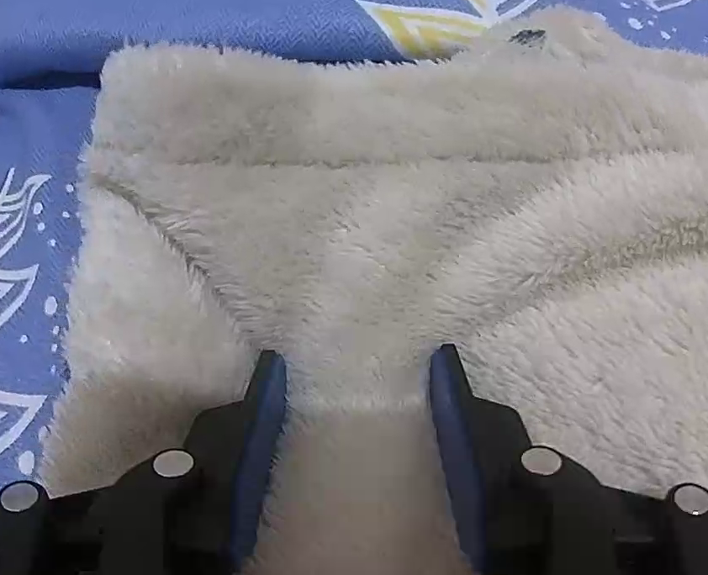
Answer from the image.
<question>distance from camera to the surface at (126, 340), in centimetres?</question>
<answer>Its depth is about 10cm.</answer>
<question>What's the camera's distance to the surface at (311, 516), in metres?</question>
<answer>Looks like 0.10m.</answer>
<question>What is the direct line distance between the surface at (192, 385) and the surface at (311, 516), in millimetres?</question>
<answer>roughly 37mm</answer>
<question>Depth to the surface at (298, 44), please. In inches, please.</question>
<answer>Roughly 7in.</answer>
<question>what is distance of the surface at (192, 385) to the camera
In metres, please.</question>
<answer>The surface at (192, 385) sits about 0.10m away.</answer>
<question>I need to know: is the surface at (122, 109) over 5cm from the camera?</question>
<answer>yes</answer>
